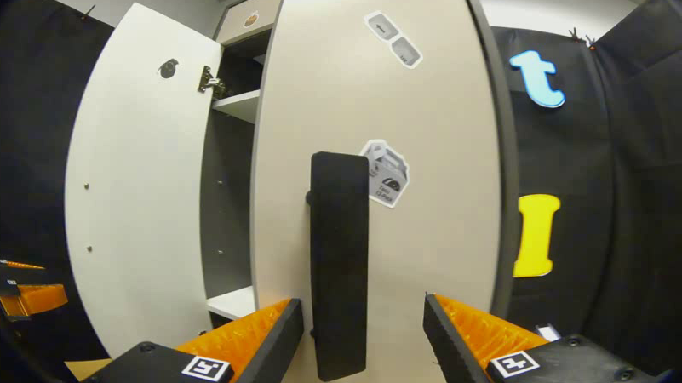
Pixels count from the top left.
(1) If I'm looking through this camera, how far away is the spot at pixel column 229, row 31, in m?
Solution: Roughly 0.465m from the viewpoint.
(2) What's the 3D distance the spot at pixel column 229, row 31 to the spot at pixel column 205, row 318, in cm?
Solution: Just about 68.2cm.
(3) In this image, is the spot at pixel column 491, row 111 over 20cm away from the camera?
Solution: Yes.
